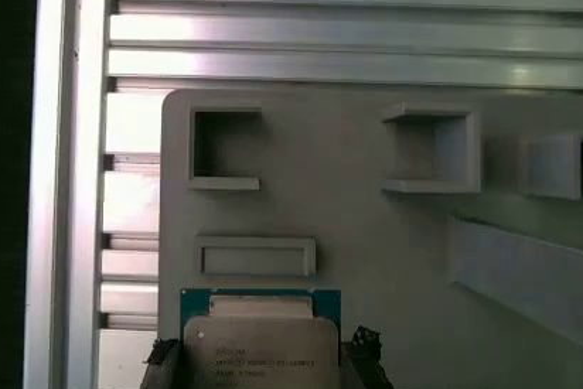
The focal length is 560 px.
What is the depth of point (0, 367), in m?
1.115
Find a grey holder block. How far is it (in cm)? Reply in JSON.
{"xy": [436, 135], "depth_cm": 27.1}
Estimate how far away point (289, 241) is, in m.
0.263
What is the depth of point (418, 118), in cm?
25.2
